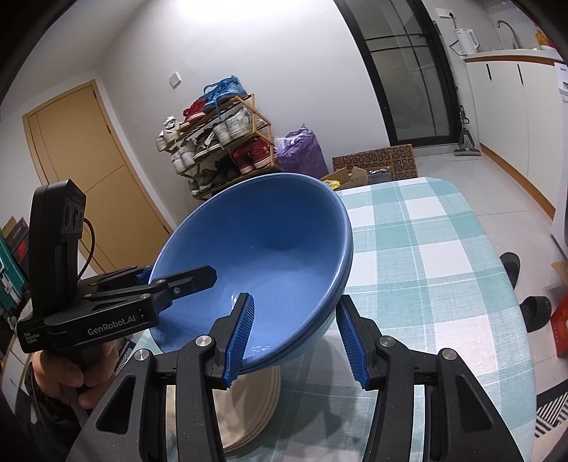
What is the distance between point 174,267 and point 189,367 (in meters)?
0.149

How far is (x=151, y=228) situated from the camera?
1.863 meters

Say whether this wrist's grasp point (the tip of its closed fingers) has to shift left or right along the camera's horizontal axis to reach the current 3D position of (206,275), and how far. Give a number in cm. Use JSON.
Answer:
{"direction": "left", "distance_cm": 7.3}

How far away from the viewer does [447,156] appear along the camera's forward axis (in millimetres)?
1428

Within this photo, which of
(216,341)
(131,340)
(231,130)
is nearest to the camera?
(216,341)

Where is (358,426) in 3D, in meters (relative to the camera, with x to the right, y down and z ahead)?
(0.065, 0.183, 0.157)

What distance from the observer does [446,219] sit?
33.2 centimetres

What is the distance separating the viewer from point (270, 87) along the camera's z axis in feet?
3.398

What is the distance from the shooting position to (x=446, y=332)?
0.196 metres

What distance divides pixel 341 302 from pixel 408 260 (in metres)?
0.250

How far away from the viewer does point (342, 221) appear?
12.8 cm

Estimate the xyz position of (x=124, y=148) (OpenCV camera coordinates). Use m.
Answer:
(-1.706, -0.973, 1.520)

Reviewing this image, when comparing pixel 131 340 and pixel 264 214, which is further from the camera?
pixel 131 340

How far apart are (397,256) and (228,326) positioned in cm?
30.3

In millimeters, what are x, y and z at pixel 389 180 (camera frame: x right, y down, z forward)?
(530, -364, 1088)

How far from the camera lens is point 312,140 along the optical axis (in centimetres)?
104.7

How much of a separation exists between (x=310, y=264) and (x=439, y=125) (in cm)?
202.5

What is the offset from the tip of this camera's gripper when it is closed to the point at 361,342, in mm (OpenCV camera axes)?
(25, 1, -52)

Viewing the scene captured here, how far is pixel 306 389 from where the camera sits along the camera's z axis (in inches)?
8.41

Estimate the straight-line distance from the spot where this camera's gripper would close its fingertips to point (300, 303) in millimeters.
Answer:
40

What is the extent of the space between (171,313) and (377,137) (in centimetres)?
130.2

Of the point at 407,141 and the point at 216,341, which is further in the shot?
the point at 407,141

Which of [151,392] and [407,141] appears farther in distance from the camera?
[407,141]

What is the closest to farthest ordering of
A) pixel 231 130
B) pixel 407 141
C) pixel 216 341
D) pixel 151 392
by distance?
pixel 151 392 < pixel 216 341 < pixel 231 130 < pixel 407 141

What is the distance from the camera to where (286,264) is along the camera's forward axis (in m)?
0.200

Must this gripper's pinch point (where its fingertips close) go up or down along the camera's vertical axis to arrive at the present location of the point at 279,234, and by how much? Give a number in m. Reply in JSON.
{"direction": "up", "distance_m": 0.048}

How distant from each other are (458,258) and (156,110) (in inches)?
81.00
